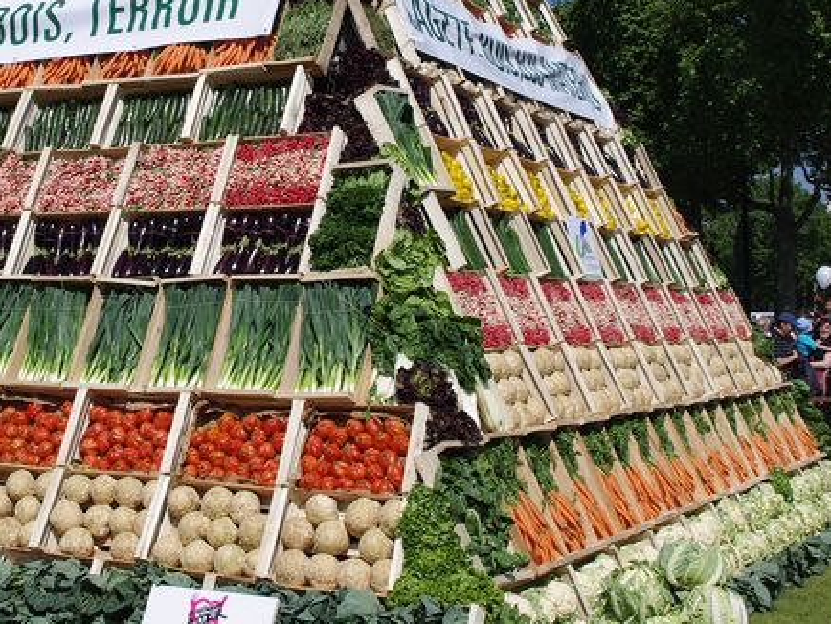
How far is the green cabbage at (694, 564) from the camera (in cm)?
582.0
